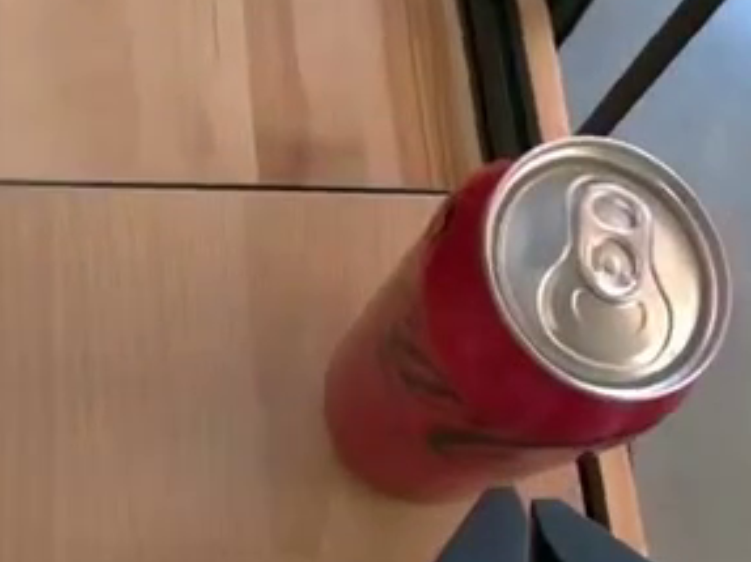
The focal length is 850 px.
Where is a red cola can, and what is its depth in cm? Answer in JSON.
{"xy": [532, 343], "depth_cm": 15.4}
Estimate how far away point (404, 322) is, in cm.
18.2
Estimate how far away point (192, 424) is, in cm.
25.0
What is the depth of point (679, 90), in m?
1.594
